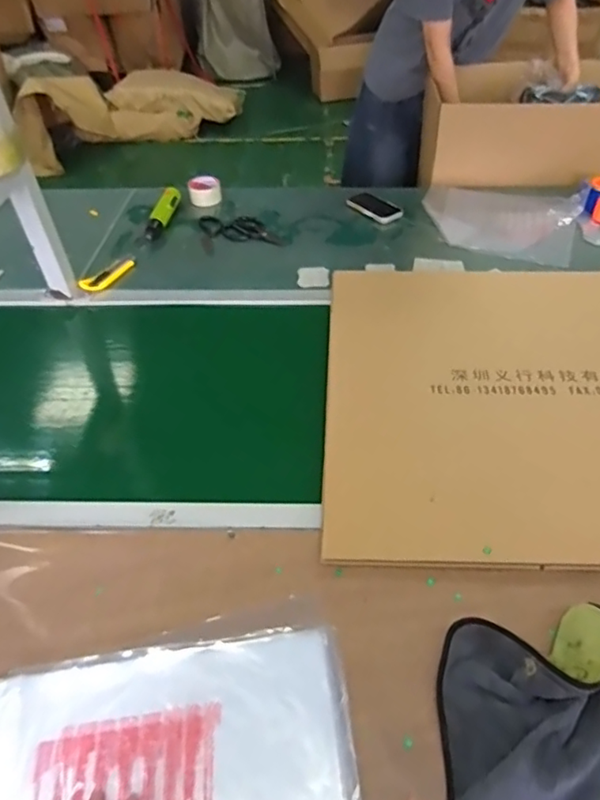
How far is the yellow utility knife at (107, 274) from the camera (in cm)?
125.4
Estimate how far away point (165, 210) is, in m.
1.40
